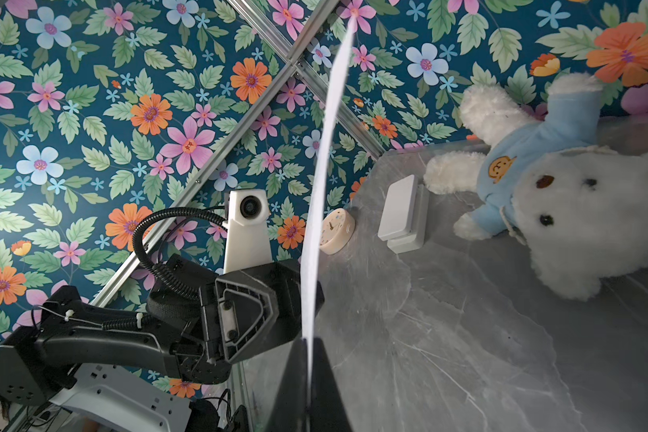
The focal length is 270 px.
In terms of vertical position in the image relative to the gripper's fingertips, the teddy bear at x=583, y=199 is further up.
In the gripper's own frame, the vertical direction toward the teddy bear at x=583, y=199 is down.
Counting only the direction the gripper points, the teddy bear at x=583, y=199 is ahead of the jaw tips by 16.1 cm.
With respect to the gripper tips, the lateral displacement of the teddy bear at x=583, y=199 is 26.0 cm right.
